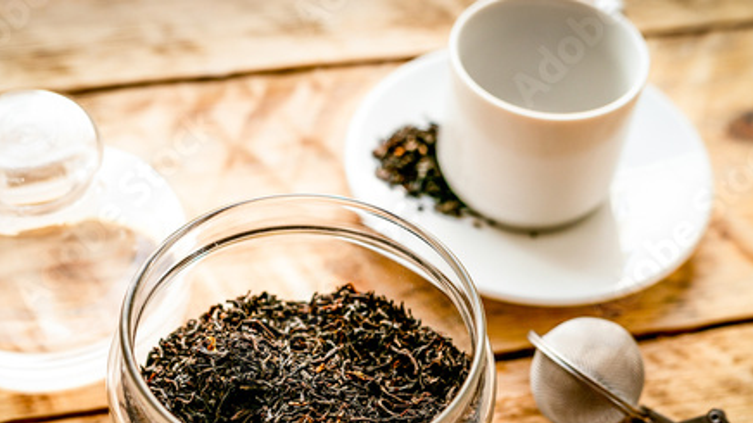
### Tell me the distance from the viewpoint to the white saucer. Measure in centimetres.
53.3 cm

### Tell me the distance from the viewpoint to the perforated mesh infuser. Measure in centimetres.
47.8 cm

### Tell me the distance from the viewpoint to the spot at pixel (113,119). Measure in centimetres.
57.7 cm

